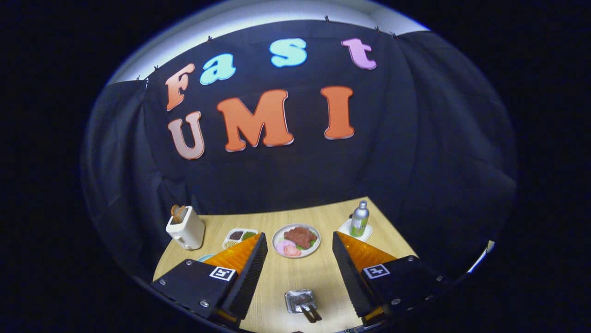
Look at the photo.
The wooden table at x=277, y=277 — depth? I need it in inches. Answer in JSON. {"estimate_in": 15}
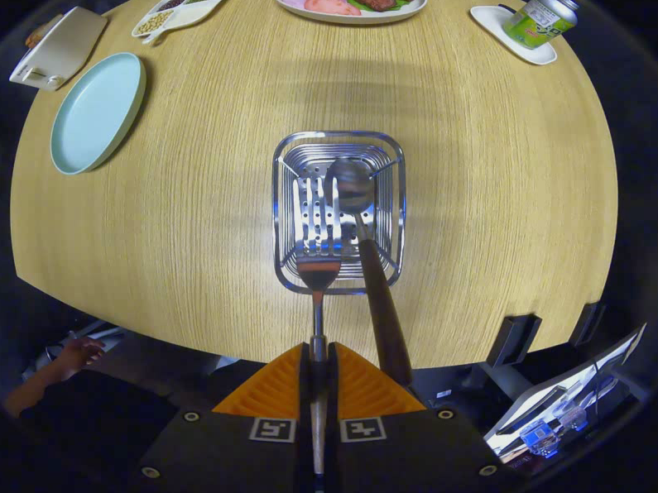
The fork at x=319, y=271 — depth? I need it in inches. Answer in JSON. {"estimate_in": 6}
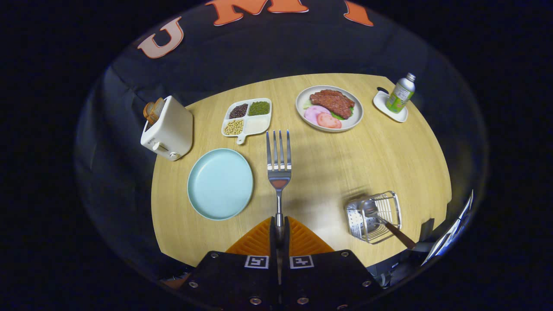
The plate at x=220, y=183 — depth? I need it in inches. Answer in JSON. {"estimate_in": 14}
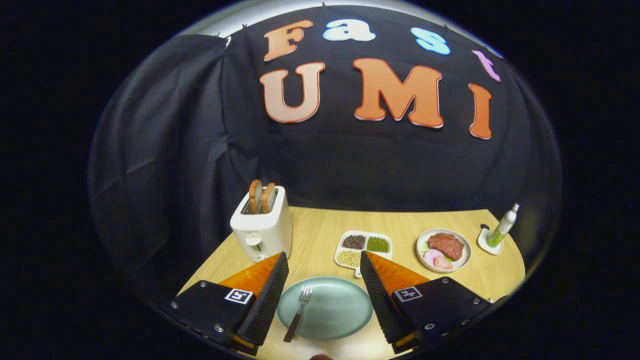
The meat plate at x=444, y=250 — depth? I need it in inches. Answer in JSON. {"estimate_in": 14}
